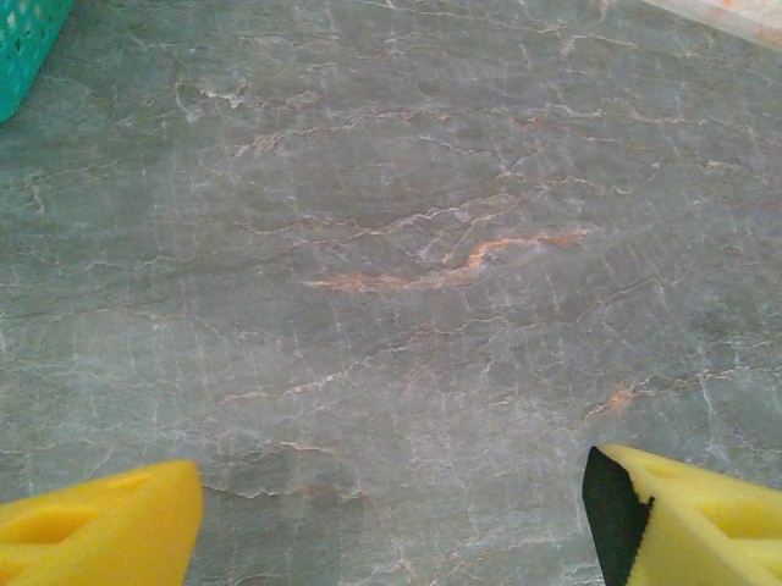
(1) Gripper-to-teal basket near x=25, y=43 alignment offset, please.
A) right 6.7 inches / up 3.2 inches
B) left 6.7 inches / down 3.2 inches
C) left 6.7 inches / up 3.2 inches
D) right 6.7 inches / down 3.2 inches
Solution: C) left 6.7 inches / up 3.2 inches
(2) Please tell me the depth of the teal basket near x=25, y=43 as seen from the camera.
A) 17.6 inches
B) 8.6 inches
C) 4.2 inches
Solution: B) 8.6 inches
